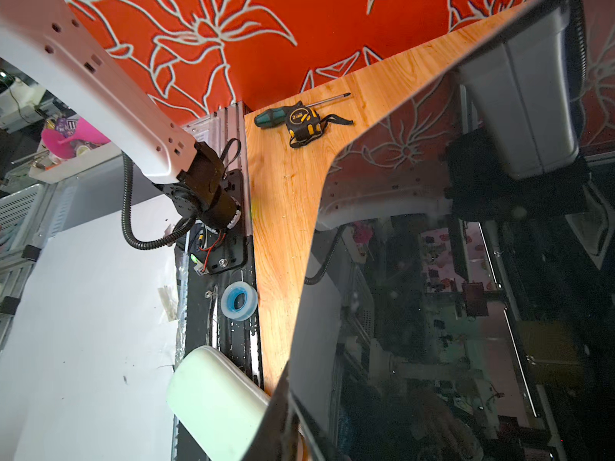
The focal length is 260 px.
- Point (333, 375) is how far from the camera? Roughly is fine. Reply in plain English.
- Around 21 cm.
- Now determine: point (318, 42) or point (163, 352), which is farther from the camera? Reply in plain English.
- Farther: point (318, 42)
- Is point (318, 151) nearer to the point the photo was taken from than point (167, 237)? (Y/N)
- N
